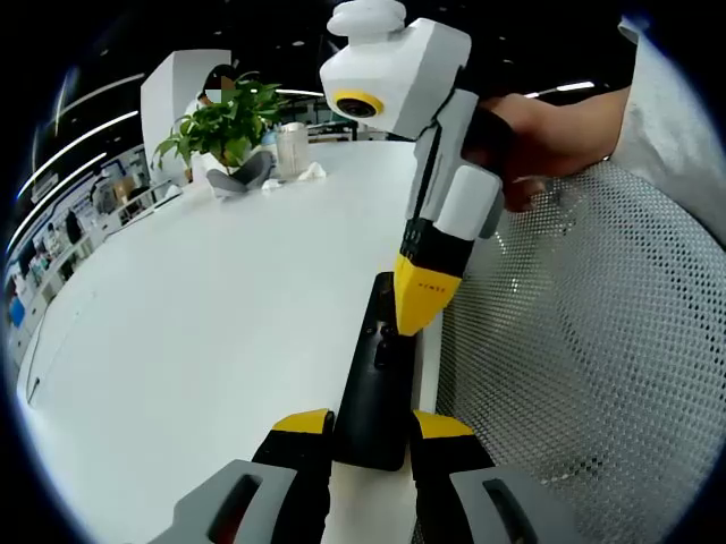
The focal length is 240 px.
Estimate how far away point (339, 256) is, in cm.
25.3
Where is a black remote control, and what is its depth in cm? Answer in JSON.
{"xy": [371, 422], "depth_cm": 11.1}
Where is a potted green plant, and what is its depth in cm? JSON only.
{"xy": [225, 129], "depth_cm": 39.1}
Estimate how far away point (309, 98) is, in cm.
364.1
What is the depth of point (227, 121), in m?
0.376
